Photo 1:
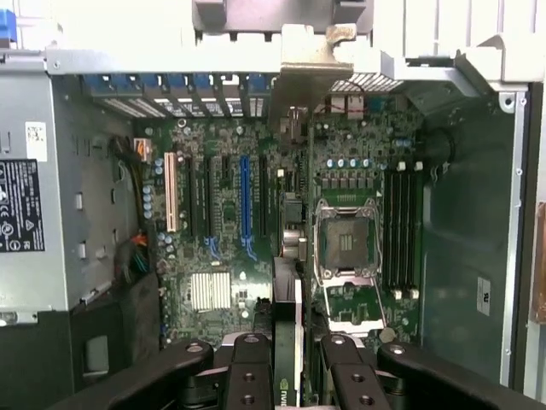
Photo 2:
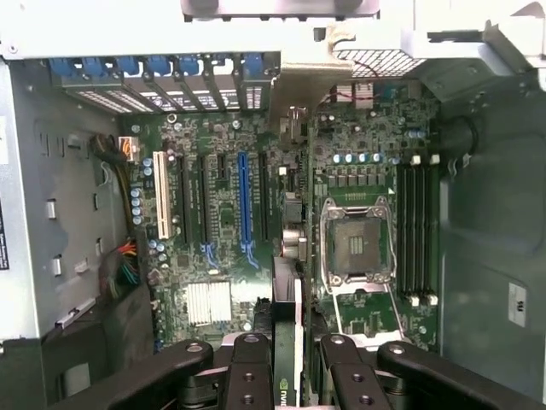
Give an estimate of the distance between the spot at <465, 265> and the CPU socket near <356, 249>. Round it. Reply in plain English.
About 4 inches, straight-line.
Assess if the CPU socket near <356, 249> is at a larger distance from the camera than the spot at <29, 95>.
yep
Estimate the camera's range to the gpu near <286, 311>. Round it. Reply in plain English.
Around 5 inches.
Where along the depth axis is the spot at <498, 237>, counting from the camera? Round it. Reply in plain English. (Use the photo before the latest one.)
I'd estimate 10 inches.
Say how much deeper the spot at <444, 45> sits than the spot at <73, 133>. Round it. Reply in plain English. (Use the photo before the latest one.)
Something like 6 inches.
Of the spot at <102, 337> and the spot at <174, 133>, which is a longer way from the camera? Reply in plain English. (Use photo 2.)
Farther: the spot at <174, 133>
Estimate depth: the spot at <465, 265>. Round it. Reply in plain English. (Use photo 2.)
About 13 inches from the camera.
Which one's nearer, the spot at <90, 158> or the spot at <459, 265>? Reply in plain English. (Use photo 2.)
The spot at <90, 158> is nearer.
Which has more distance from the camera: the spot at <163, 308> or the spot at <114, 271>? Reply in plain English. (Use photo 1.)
The spot at <163, 308> is deeper.
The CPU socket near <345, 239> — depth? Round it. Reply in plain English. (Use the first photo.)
Approximately 15 inches.
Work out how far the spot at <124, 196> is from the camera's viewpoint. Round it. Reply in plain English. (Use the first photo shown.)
The spot at <124, 196> sits about 14 inches away.
